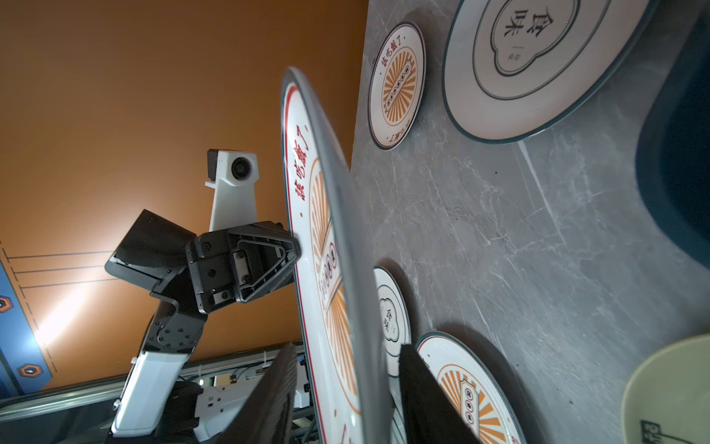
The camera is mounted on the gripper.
more distant: the spot at (x=534, y=326) or the spot at (x=596, y=20) - The spot at (x=534, y=326).
the spot at (x=110, y=192) camera distance - 21.6 inches.
spatial distance the spot at (x=110, y=192) to the spot at (x=216, y=177) - 19.7 inches.
camera depth of the spot at (x=479, y=64) - 10.7 inches.
more remote of the spot at (x=145, y=171) and the spot at (x=610, y=332) - The spot at (x=145, y=171).
the spot at (x=216, y=177) depth value - 9.5 inches.
